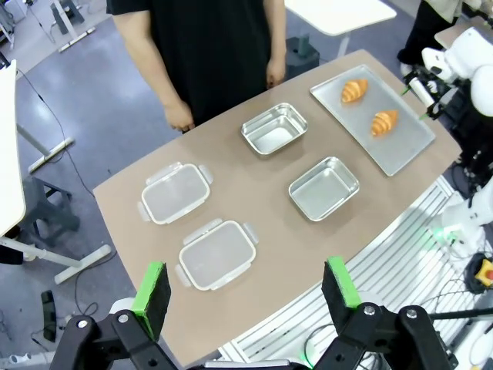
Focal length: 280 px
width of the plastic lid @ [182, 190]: 18.9 cm
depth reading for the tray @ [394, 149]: 84.2 cm
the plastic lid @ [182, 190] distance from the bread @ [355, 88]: 67.6 cm
